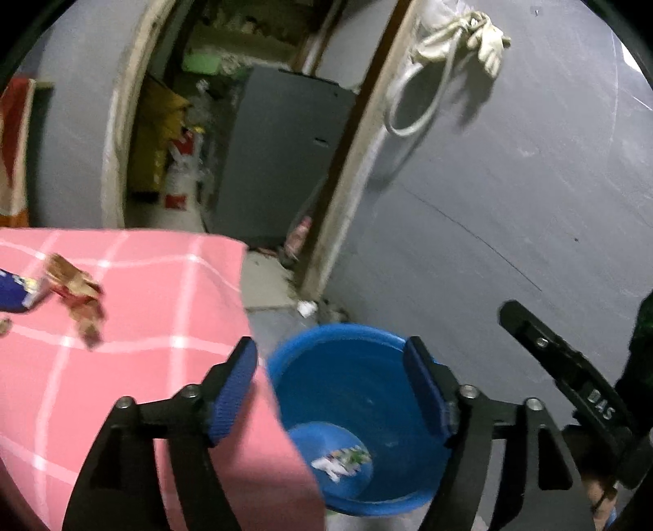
Q: Where in the image do you see the pink checked tablecloth, and how far from the camera (in centimeters)?
A: (143, 311), 15.7cm
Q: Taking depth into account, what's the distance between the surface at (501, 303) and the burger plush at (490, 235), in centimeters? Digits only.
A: no burger plush in this image
Q: What is the true 3D distance from the surface at (209, 204) to the grey wall at (510, 184), in centimeters? Digits only.
A: 118.7
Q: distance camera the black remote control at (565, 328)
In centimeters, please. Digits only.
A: no black remote control in view
Q: The surface at (361, 237) or the surface at (345, 479), which one's closer?
A: surface at (345, 479)
Q: distance from camera to the surface at (211, 165), in centimeters? Digits only.
A: 108.2
